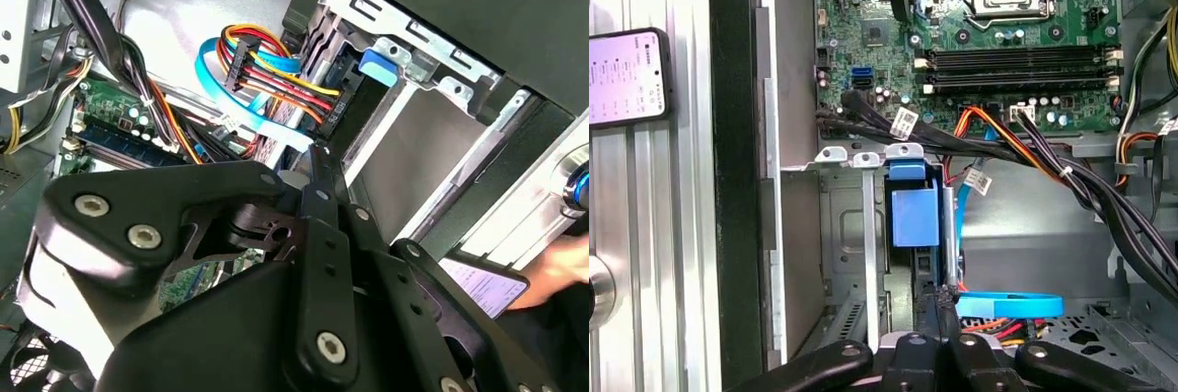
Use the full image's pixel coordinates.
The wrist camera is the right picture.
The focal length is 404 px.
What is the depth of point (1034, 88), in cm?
31.1
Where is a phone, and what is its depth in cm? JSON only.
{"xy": [626, 75], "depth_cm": 33.9}
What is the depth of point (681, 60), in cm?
34.9
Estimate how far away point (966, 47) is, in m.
0.323
